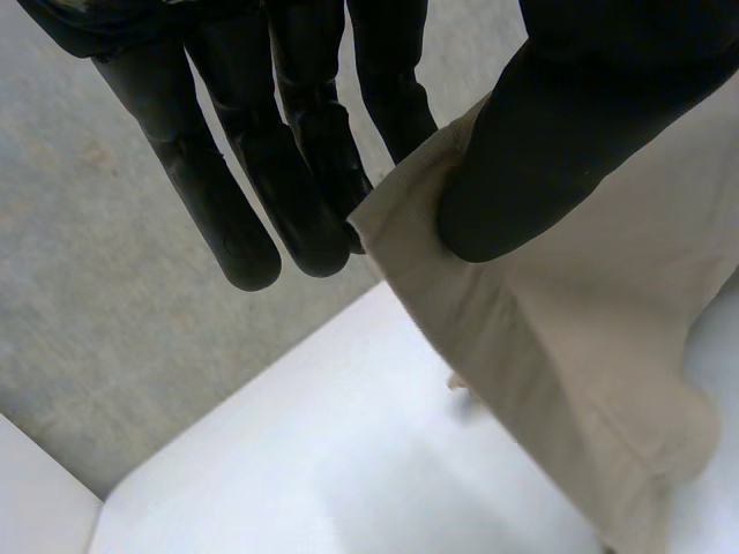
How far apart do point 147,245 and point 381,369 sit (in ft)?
1.29

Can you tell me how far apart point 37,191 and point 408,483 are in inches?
23.74

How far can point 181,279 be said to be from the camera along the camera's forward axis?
68.9cm

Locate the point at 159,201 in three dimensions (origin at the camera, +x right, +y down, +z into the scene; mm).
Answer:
(-308, -116, 660)

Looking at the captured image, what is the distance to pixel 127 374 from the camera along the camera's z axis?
26.93 inches

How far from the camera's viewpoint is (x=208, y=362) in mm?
724

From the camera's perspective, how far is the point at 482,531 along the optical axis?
0.30 meters

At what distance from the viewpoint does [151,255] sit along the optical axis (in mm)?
668

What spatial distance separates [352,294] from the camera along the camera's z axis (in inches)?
31.17

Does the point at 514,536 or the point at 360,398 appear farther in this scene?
the point at 360,398

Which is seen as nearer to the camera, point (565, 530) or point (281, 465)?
point (565, 530)

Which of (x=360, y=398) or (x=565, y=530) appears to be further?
(x=360, y=398)

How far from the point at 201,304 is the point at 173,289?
0.05 m

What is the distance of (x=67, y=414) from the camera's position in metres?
0.66

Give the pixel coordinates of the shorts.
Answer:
(554, 346)

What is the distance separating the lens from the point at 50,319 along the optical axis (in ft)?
2.08

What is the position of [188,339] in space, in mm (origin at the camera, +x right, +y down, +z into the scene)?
(-285, 93, 708)

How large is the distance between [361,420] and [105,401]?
439mm
